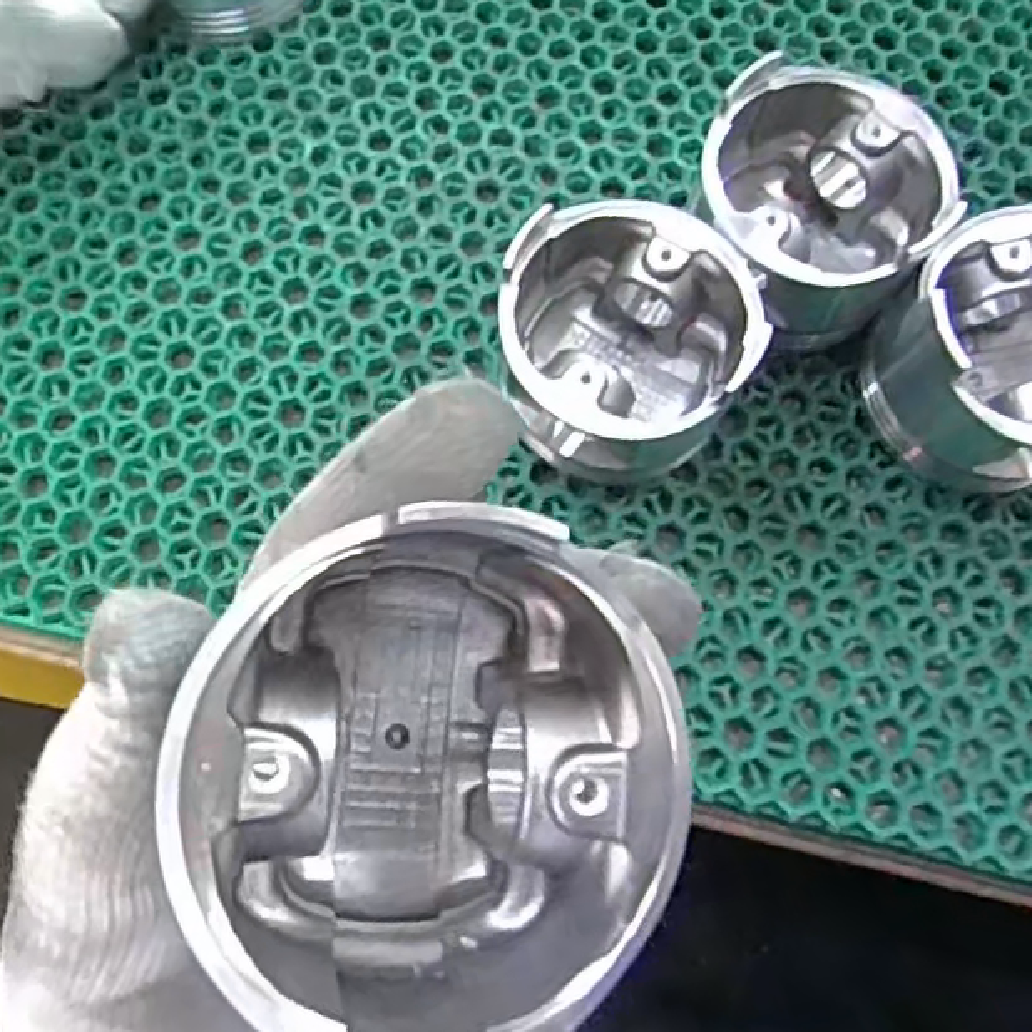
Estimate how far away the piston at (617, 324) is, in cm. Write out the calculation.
Opposite edges: (630, 199), (630, 485)
Physical span ≈ 8.3 cm
Span in the image = 485 − 199 = 286 px
Focal length ≈ 990 px
Distance = focal length × physical span / span in the image = 990 × 8.3 / 286 = 28.7 cm
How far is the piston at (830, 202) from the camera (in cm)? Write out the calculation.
Opposite edges: (782, 54), (782, 349)
Physical span ≈ 8.9 cm
Span in the image = 349 − 54 = 295 px
Distance = focal length × physical span / span in the image = 990 × 8.9 / 295 = 29.9 cm
